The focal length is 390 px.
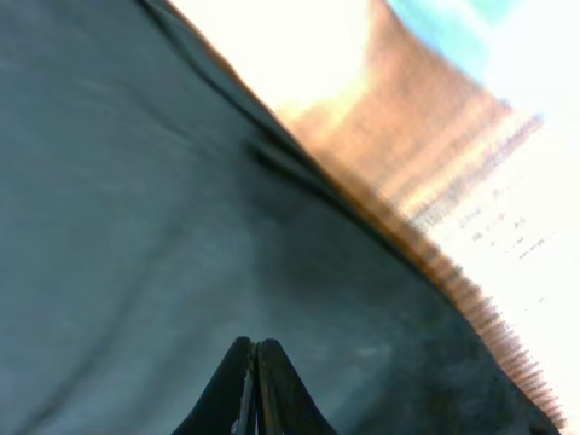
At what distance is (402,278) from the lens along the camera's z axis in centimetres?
12.6

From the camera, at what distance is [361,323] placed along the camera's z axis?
0.455 ft

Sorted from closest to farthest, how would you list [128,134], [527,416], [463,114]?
[463,114] → [128,134] → [527,416]

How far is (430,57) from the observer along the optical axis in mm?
95

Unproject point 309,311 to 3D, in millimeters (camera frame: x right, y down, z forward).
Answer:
(7, 33, 141)

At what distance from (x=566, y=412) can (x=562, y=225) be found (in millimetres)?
72

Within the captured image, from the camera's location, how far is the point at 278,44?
10.1cm

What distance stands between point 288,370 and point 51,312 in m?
0.147

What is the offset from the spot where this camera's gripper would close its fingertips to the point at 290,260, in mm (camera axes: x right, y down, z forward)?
(9, -20, 38)

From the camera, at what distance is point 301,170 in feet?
0.380

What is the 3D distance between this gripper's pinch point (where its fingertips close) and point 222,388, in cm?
2.9

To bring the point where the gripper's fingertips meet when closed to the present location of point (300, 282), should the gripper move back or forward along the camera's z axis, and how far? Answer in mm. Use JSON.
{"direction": "forward", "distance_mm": 42}

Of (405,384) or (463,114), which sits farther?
(405,384)

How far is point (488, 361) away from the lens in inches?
5.30

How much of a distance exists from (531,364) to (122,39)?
160 mm

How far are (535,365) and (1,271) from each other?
21.3 cm

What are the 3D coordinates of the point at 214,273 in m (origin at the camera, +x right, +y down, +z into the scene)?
(-0.028, 0.020, 0.141)

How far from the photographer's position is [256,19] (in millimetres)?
99

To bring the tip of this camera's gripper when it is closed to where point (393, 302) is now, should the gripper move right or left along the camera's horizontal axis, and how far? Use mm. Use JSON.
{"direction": "right", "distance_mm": 42}

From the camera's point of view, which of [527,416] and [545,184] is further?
[527,416]

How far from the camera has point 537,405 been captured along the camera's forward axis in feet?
0.457

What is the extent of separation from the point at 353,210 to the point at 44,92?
4.20 inches

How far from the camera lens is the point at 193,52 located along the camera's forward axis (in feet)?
0.346

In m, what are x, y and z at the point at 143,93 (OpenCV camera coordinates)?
(-0.044, -0.037, 0.114)

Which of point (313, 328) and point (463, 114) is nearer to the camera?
point (463, 114)

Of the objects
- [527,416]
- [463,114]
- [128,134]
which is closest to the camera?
[463,114]
